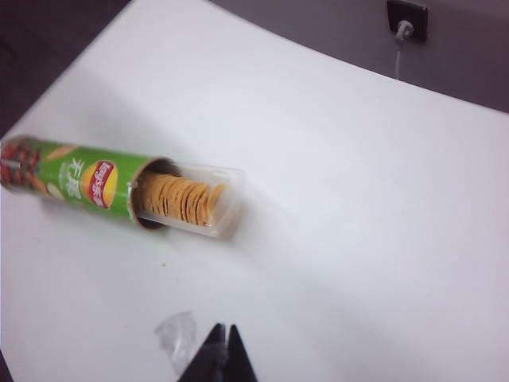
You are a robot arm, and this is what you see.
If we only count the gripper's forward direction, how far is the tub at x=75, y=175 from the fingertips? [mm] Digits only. 223
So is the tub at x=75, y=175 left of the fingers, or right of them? left
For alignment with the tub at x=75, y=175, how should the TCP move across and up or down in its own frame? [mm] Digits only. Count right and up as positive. [-162, -80]
